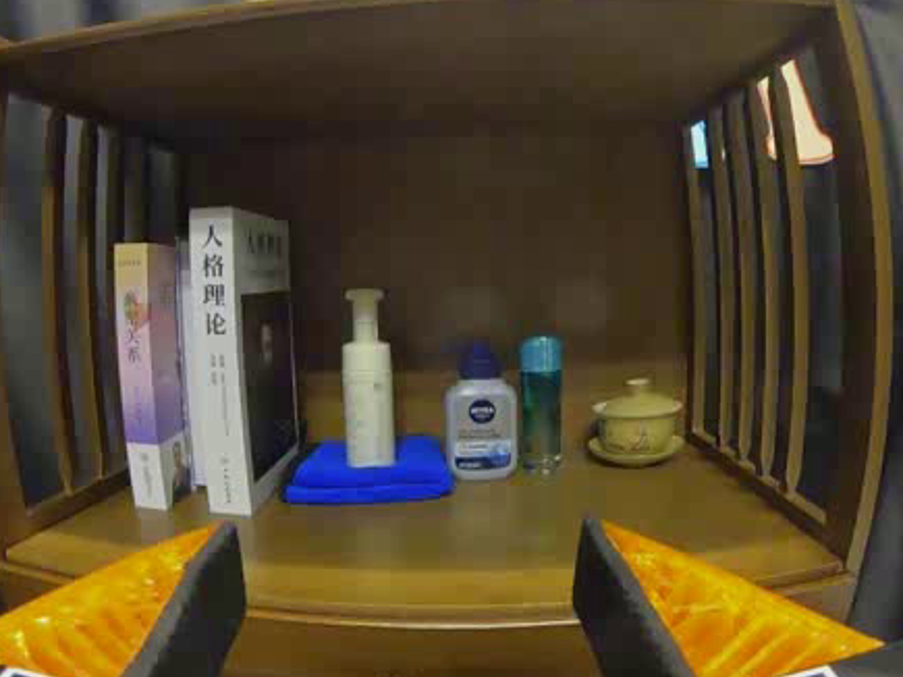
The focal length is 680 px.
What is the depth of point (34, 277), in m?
0.863
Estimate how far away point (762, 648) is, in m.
0.080
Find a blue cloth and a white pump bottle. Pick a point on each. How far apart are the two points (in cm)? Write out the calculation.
Blue cloth: pixel (420, 478), depth ≈ 51.0 cm
White pump bottle: pixel (366, 354), depth ≈ 57.1 cm
Difference in the image plane ≈ 11.5 cm
Depth difference = 57.1 - 51.0 = 6.1 cm
Straight-line distance = sqrt(difference in the image plane^2 + depth difference^2) = sqrt(11.5^2 + 6.1^2) = 13.0 cm
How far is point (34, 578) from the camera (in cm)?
33.3
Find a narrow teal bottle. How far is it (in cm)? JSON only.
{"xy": [540, 354], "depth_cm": 56.2}
